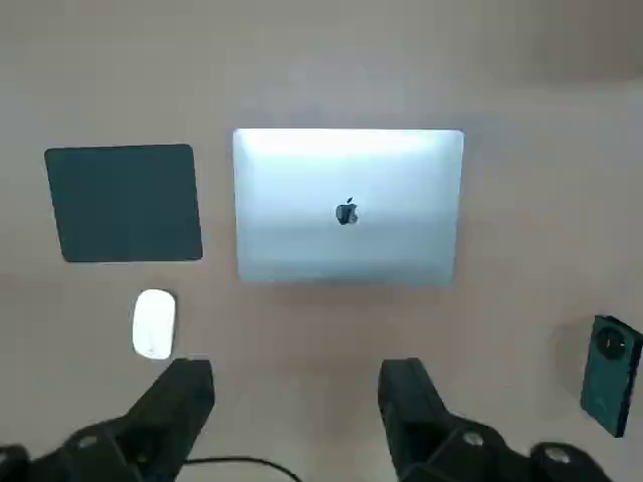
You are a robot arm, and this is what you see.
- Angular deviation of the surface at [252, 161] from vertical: 88°
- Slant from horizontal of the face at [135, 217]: 0°
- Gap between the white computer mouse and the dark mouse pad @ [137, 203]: 41 mm
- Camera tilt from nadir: 12°
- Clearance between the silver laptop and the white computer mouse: 99 mm
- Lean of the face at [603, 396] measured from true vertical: 7°
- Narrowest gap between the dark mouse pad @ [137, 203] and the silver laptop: 54 mm
